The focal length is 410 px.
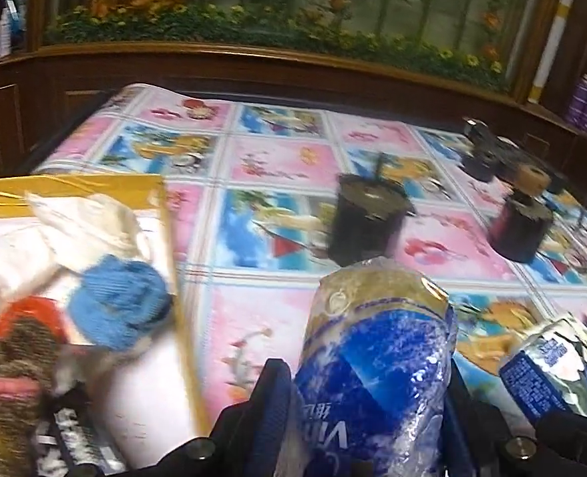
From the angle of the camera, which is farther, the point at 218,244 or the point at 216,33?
the point at 216,33

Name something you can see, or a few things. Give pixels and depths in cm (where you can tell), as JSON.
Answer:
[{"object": "yellow box", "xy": [174, 279]}, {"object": "crumpled tissue pack", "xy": [368, 412], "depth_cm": 8.7}]

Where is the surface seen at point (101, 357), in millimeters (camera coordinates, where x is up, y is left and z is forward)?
(-57, 98, 184)

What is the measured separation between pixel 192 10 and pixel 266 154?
1.016m

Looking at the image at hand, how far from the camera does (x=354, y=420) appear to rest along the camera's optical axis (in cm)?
8.7

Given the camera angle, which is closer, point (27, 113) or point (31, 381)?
point (31, 381)

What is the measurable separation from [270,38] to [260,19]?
0.079 m

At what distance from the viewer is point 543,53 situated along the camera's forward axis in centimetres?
135.4

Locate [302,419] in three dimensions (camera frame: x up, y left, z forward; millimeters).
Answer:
(-46, -1, 98)

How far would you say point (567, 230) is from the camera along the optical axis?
0.461 meters

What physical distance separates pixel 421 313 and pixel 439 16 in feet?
5.006

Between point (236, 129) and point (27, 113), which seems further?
point (27, 113)

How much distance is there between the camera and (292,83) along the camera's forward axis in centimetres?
129.1

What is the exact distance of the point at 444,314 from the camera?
0.106 metres

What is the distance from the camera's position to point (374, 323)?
0.103 m

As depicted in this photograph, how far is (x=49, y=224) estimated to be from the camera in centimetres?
25.9

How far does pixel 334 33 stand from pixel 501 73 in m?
0.663

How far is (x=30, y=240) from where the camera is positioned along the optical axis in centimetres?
24.7
